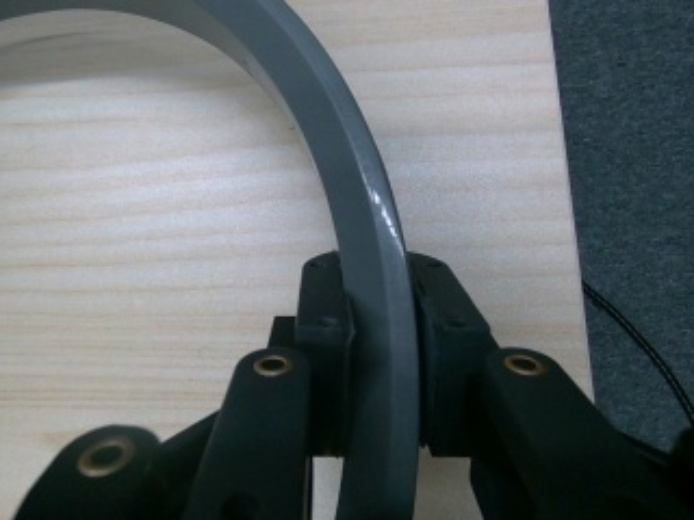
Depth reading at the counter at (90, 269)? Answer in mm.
141
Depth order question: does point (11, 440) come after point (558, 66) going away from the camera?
Nope
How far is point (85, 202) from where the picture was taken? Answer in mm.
148
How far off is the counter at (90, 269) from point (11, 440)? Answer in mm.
53
